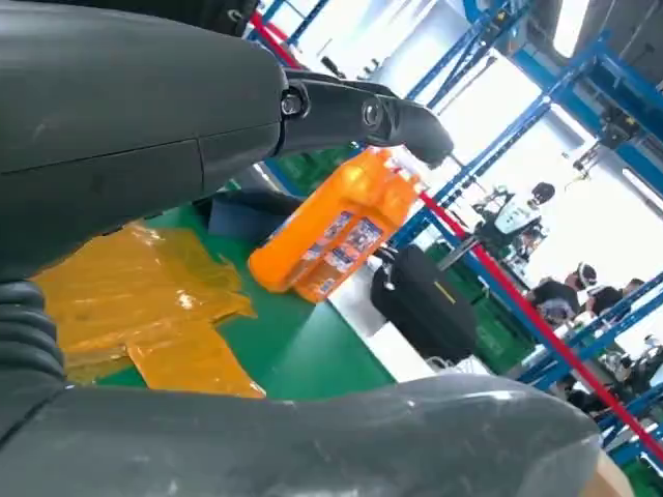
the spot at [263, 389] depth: 516 mm
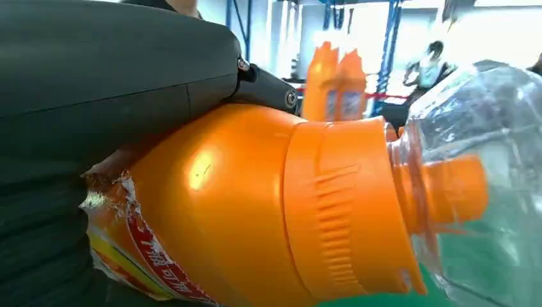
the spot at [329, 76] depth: 543 mm
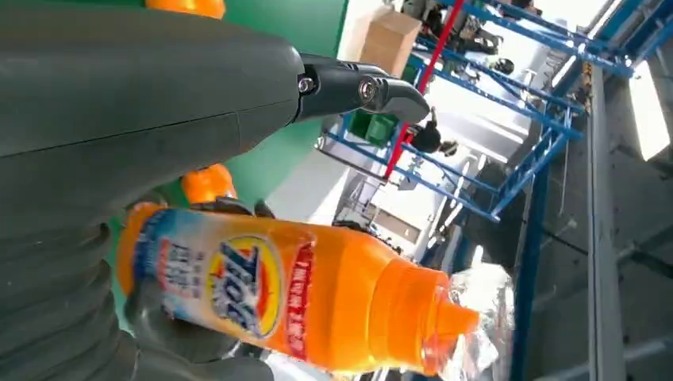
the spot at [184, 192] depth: 561 mm
